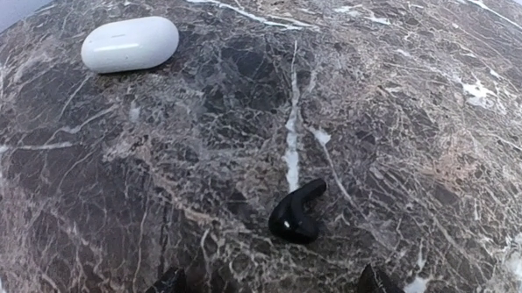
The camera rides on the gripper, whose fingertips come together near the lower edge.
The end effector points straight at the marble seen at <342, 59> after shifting 1.6 in right and 2.0 in up.
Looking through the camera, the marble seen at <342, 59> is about 6.9 in away.
